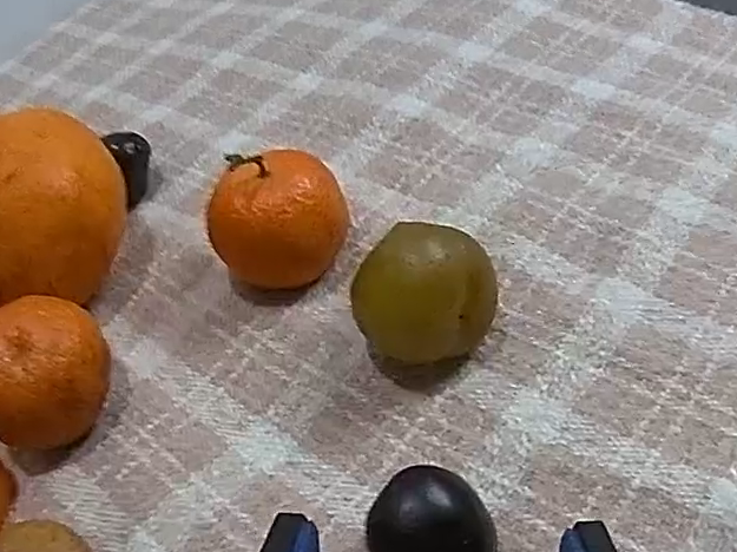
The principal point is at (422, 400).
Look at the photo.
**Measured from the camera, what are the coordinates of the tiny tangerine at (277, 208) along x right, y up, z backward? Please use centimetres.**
(-3.8, 3.6, -17.3)

